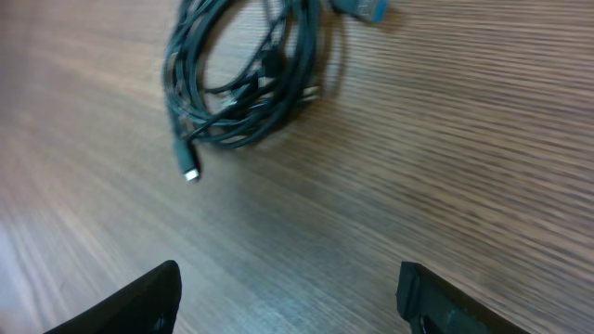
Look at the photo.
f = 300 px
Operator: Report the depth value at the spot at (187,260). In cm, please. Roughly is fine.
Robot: 21 cm.
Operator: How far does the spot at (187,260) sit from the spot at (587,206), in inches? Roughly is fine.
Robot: 8 in.
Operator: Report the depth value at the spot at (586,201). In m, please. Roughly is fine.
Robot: 0.10 m.
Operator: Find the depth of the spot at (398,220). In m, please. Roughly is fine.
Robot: 0.14 m.
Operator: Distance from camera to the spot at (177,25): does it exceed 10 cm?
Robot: Yep.
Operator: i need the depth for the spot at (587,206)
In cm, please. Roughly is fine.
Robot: 10 cm.
